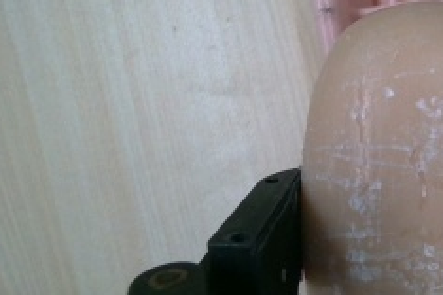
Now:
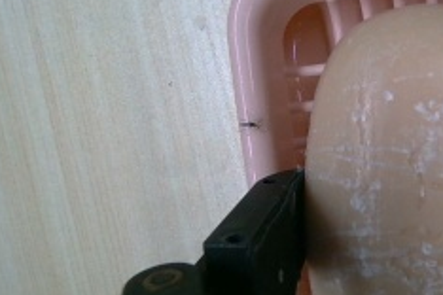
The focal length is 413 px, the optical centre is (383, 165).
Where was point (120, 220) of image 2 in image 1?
[184, 139]
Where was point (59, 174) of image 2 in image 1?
[131, 102]
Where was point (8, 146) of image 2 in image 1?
[87, 79]
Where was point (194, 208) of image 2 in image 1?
[250, 125]
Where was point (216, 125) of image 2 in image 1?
[269, 53]
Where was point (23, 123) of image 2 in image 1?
[100, 59]
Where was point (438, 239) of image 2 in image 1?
moved
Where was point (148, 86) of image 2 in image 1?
[209, 22]
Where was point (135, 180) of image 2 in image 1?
[198, 103]
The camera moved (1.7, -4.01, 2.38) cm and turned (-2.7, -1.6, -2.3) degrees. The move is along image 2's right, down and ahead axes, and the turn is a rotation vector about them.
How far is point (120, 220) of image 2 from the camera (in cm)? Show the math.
Same point in image 1: (184, 139)
Lens distortion: small
Without the rotation = (184, 139) rotated by (2.7, 1.6, 2.3) degrees = (199, 112)
Parallax in y = 112 - 220 = -108 px
Pixels from centre = 112 - 165 = -53 px
Depth = (focal length * move down - pixels from centre * move ahead) / parallax = (413 * (-4.01) - (-53) * 2.38) / (-108) = (-1656.13 - (-126.14)) / (-108) = -1529.99 / (-108) = 14.2 cm
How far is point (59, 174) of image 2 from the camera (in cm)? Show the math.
Same point in image 1: (131, 102)
Lens distortion: small
Without the rotation = (131, 102) rotated by (2.7, 1.6, 2.3) degrees = (148, 73)
Parallax in y = 73 - 174 = -101 px
Pixels from centre = 73 - 165 = -92 px
Depth = (focal length * move down - pixels from centre * move ahead) / parallax = (413 * (-4.01) - (-92) * 2.38) / (-101) = (-1656.13 - (-218.96)) / (-101) = -1437.17 / (-101) = 14.2 cm
